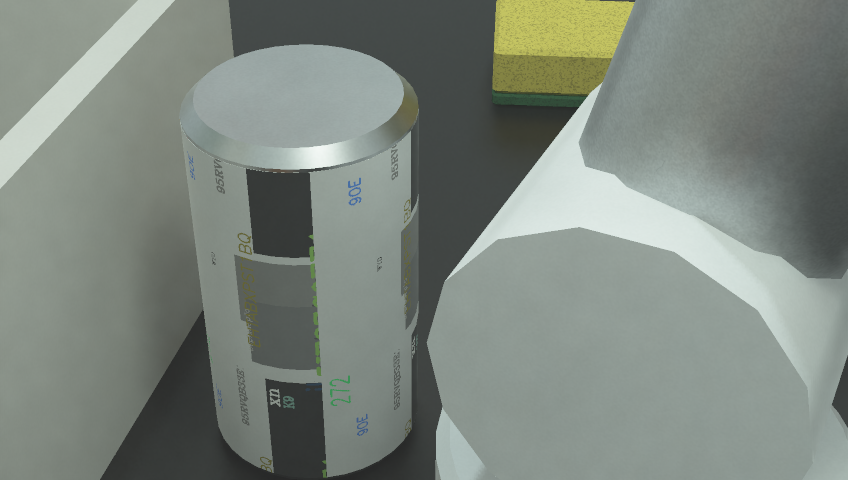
The estimated distance from the can at x=307, y=255 to point x=723, y=58 is 133 millimeters.
The estimated distance from point x=691, y=415 to point x=199, y=265 is 155 millimeters.
The estimated distance from point x=268, y=465 to point x=183, y=274 is 84 millimeters.
The estimated distance from point x=150, y=98 to point x=766, y=142 is 207 millimeters.
